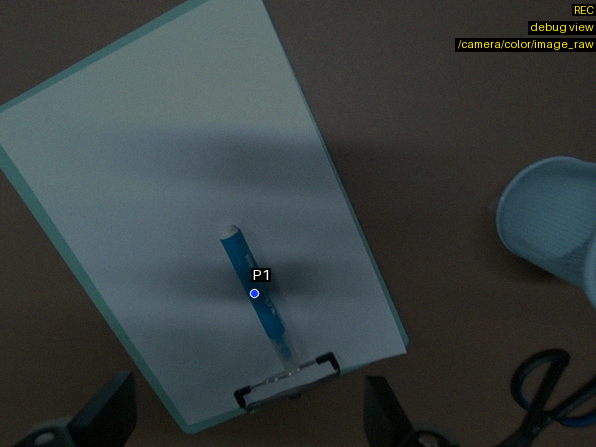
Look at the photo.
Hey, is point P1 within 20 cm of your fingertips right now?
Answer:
yes
